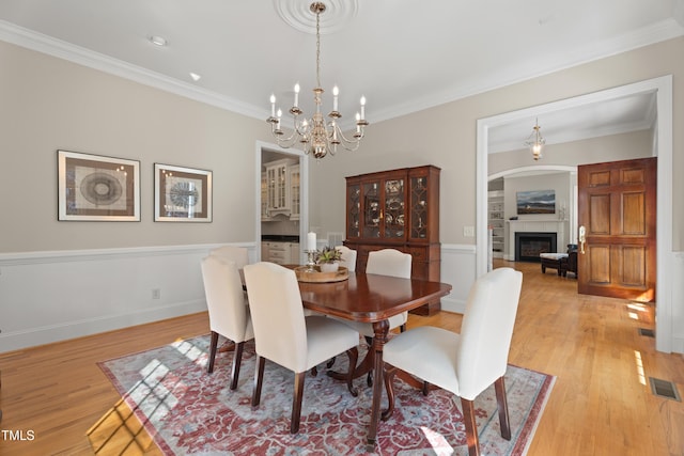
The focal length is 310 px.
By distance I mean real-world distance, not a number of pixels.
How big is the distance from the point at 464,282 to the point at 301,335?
2784mm

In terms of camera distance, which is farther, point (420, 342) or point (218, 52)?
point (218, 52)

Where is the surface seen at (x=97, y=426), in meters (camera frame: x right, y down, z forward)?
(-1.36, 1.11, 1.71)

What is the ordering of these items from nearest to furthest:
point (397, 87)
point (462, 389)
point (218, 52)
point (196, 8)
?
1. point (462, 389)
2. point (196, 8)
3. point (218, 52)
4. point (397, 87)

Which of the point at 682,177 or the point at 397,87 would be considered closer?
the point at 682,177

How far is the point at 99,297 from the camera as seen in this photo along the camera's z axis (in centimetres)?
320

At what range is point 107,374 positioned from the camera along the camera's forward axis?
7.61ft

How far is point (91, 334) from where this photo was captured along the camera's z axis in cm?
313

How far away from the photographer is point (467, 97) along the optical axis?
380 cm

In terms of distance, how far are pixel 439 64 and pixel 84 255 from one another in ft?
13.7

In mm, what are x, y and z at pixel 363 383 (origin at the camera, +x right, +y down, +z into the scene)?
(157, 1118, 2207)

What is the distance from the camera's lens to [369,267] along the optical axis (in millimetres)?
2910

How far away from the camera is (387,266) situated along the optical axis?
2.79 meters

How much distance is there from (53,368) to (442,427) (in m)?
2.89

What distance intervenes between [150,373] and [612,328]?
4.52 metres

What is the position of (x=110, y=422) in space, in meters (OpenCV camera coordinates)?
(-1.31, 1.10, 1.75)

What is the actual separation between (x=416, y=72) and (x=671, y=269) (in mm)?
3016

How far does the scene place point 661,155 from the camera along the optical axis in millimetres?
2676

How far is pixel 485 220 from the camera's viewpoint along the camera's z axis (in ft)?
12.2

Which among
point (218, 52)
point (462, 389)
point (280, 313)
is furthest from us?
point (218, 52)

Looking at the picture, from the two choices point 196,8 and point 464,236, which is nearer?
point 196,8

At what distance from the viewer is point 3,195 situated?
8.83 feet

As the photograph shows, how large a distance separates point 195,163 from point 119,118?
2.90 ft
